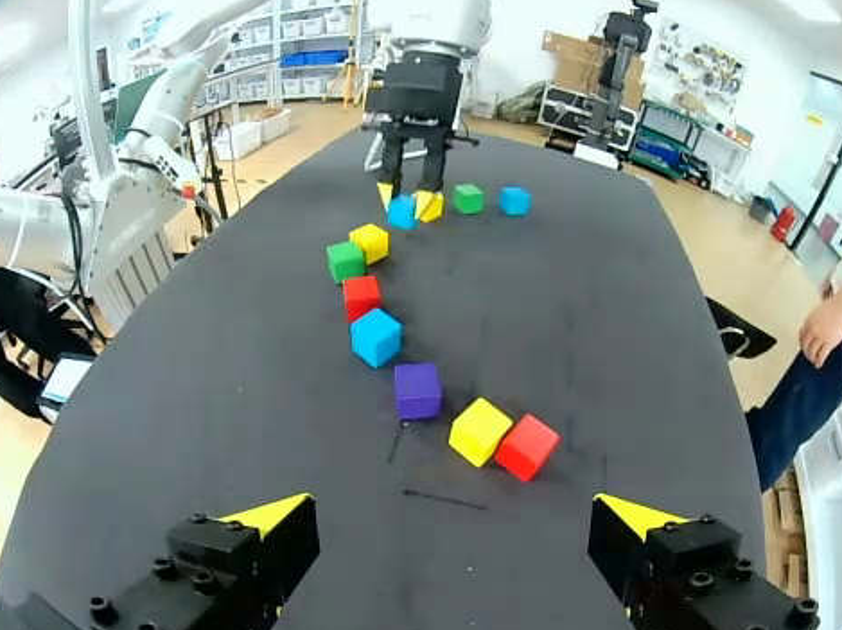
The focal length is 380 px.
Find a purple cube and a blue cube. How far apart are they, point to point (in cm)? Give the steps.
Purple cube: at (417, 379), depth ≈ 26.7 cm
Blue cube: at (374, 331), depth ≈ 29.1 cm
Offset across the image ≈ 5.3 cm
Depth offset = 29.1 − 26.7 = 2.4 cm
Straight-line distance = √(offset across the image² + depth offset²) = √(5.3² + 2.4²) = 5.8 cm
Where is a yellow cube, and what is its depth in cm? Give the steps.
Pixel: (478, 429)
Opposite edges: (460, 455), (496, 407)
Span in pixels = √((496 − 460)² + (455 − 407)²) = 60 px
Actual span ≈ 4.2 cm
Depth = focal length × actual span / span in pixels = 380 × 4.2 / 60 = 26.6 cm
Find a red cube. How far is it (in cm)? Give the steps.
Pixel: (521, 453)
Opposite edges: (508, 471), (544, 423)
Span in pixels = √((544 − 508)² + (471 − 423)²) = 60 px
Actual span ≈ 4.1 cm
Depth = focal length × actual span / span in pixels = 380 × 4.1 / 60 = 26.0 cm
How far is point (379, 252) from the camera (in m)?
0.385
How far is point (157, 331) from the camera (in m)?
0.293
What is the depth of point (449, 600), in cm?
20.3
